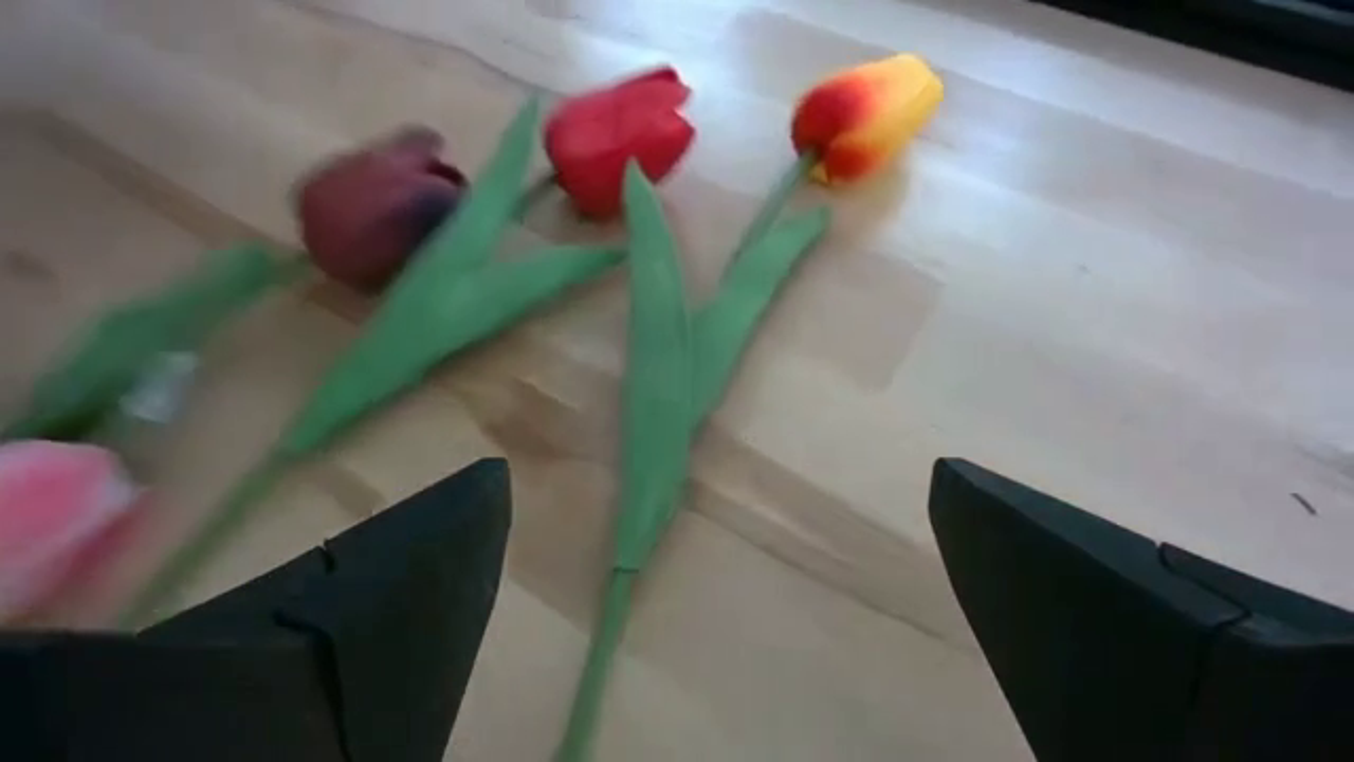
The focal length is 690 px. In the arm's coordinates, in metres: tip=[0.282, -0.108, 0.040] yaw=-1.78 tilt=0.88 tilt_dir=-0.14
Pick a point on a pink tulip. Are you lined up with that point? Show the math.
Pink tulip: pixel (68, 490)
Spot straight below the gripper: (740, 579)
Gap right in the picture ≈ -0.150 m
Gap up in the picture ≈ 0.016 m
Picture right, in the arm's axes = (cos(yaw), sin(yaw)) = (cos(-1.78), sin(-1.78)) = (-0.208, -0.978)
Picture up, in the arm's axes = (-sin(yaw), cos(yaw)) = (0.978, -0.208)
Move = gap right · picture right + gap up · picture up = -0.150 · (-0.208, -0.978) + 0.016 · (0.978, -0.208) = (0.047, 0.143) m
Target = tip + move = (0.282, -0.108) + (0.047, 0.143) = (0.329, 0.035) m
Distance to move = √(0.047² + 0.143²) = 0.151 m
Lined up (within 0.02 m)? 0.151 ≥ 0.02, so no
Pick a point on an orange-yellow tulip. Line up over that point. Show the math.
Orange-yellow tulip: pixel (872, 104)
Spot straight below the gripper: (740, 579)
Gap right in the picture ≈ 0.046 m
Gap up in the picture ≈ 0.131 m
Picture right, in the arm's axes = (cos(yaw), sin(yaw)) = (cos(-1.78), sin(-1.78)) = (-0.208, -0.978)
Picture up, in the arm's axes = (-sin(yaw), cos(yaw)) = (0.978, -0.208)
Move = gap right · picture right + gap up · picture up = 0.046 · (-0.208, -0.978) + 0.131 · (0.978, -0.208) = (0.119, -0.072) m
Target = tip + move = (0.282, -0.108) + (0.119, -0.072) = (0.401, -0.180) m
Distance to move = √(0.119² + (-0.072)²) = 0.139 m
Already lined up (within 0.02 m)? 0.139 ≥ 0.02, so no
